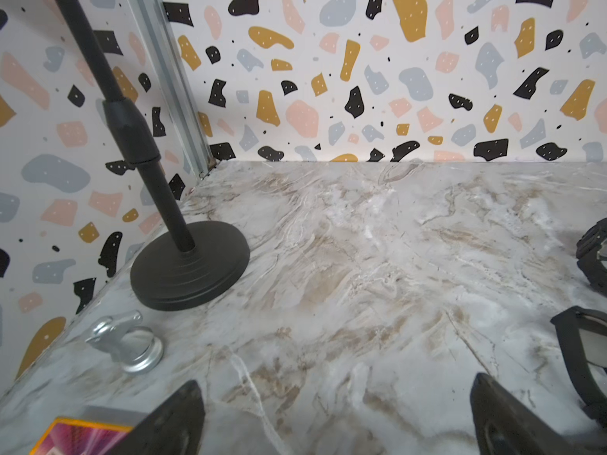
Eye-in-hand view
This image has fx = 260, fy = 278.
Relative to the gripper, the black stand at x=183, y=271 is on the left.
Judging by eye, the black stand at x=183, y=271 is 254 millimetres from the camera.
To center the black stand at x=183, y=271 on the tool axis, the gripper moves 143 millimetres left and 50 millimetres down.
